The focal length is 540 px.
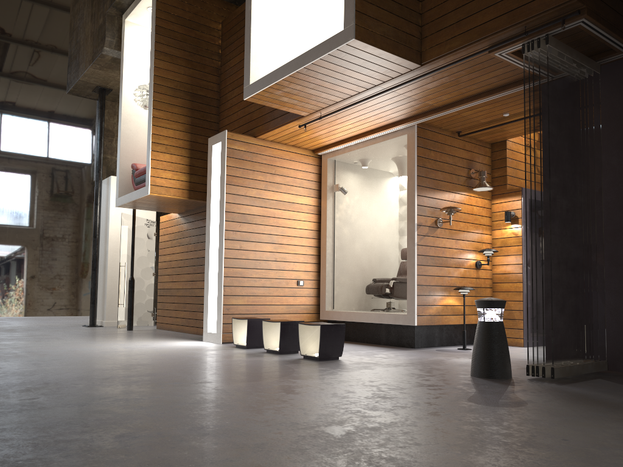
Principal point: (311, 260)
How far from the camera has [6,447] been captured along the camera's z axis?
238 cm

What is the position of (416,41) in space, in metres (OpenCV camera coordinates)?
(1.07, -2.25, 5.51)

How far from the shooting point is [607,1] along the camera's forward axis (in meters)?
4.62

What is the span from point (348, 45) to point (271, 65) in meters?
1.79

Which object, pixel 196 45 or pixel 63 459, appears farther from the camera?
pixel 196 45

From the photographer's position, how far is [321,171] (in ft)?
29.1

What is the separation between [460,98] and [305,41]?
2.15 meters

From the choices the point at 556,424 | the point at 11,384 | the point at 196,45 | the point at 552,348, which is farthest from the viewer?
the point at 196,45

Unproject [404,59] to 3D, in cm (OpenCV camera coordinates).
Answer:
(93, -201, 538)

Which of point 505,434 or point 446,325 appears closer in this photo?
point 505,434

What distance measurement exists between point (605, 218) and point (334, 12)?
4.40 meters

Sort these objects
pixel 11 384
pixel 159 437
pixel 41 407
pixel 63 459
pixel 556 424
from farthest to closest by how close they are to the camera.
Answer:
pixel 11 384 > pixel 41 407 > pixel 556 424 > pixel 159 437 > pixel 63 459

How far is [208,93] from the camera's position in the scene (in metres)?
8.99

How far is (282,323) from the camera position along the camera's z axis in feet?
20.7

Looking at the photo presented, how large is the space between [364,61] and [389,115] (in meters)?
1.67

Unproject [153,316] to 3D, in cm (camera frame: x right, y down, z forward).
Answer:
(-348, 124, 1187)

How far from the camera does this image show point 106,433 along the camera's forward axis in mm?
2641

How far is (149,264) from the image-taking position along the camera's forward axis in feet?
38.5

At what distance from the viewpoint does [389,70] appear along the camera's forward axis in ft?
18.5

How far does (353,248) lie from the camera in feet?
29.4

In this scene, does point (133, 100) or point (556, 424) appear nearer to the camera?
point (556, 424)

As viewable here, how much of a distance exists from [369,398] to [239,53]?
6742 mm

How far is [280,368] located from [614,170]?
3811mm
